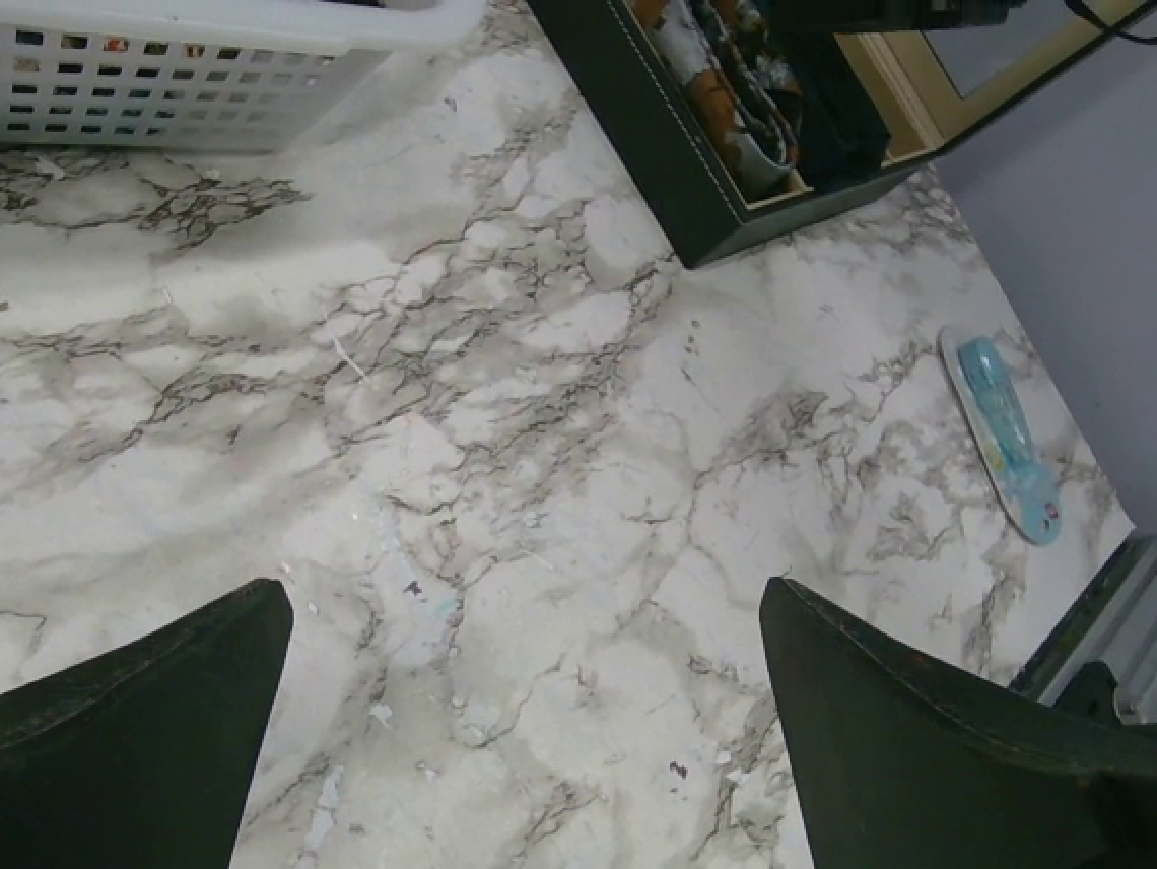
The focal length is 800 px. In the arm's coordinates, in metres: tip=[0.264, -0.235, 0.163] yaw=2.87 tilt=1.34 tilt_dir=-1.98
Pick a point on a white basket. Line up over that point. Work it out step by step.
White basket: at (70, 72)
Where the gripper would land: (312, 712)
Error right in the image ≈ -0.110 m
Error up in the image ≈ 0.161 m
Image right, in the arm's axes = (cos(yaw), sin(yaw)) = (cos(2.87), sin(2.87)) = (-0.963, 0.268)
Image up, in the arm's axes = (-sin(yaw), cos(yaw)) = (-0.268, -0.963)
Move = error right × image right + error up × image up = -0.110 × (-0.963, 0.268) + 0.161 × (-0.268, -0.963) = (0.063, -0.185) m
Goal = tip + move = (0.264, -0.235) + (0.063, -0.185) = (0.327, -0.420) m
Distance to move = √(0.063² + (-0.185)²) = 0.195 m
Lined up before the move (within 0.02 m)? 0.195 ≥ 0.02, so no
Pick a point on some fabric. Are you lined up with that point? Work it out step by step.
Fabric: at (737, 80)
Where the gripper would land: (312, 712)
Error right in the image ≈ 0.158 m
Error up in the image ≈ 0.328 m
Image right, in the arm's axes = (cos(yaw), sin(yaw)) = (cos(2.87), sin(2.87)) = (-0.963, 0.268)
Image up, in the arm's axes = (-sin(yaw), cos(yaw)) = (-0.268, -0.963)
Move = error right × image right + error up × image up = 0.158 × (-0.963, 0.268) + 0.328 × (-0.268, -0.963) = (-0.240, -0.274) m
Goal = tip + move = (0.264, -0.235) + (-0.240, -0.274) = (0.024, -0.509) m
Distance to move = √((-0.240)² + (-0.274)²) = 0.364 m
Lined up (within 0.02 m)? 0.364 ≥ 0.02, so no
